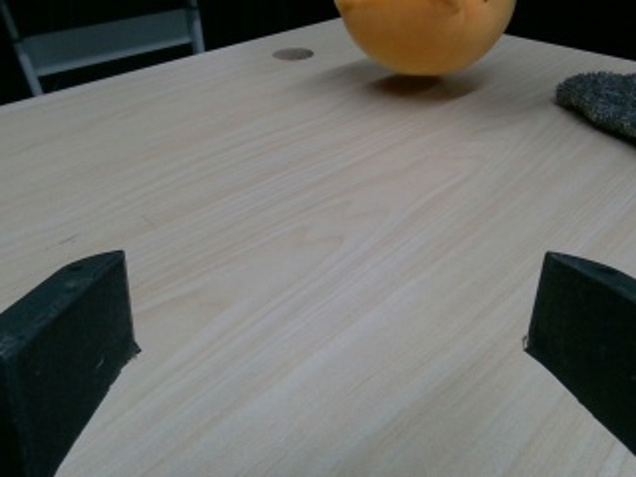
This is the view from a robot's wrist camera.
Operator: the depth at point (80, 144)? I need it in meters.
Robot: 0.34 meters
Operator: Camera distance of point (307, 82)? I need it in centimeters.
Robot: 44 centimeters
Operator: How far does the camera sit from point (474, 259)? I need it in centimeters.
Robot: 24 centimeters
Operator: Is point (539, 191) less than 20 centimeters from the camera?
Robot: no
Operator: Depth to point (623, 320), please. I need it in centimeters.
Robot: 8 centimeters
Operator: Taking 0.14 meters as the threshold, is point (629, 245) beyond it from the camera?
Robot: yes
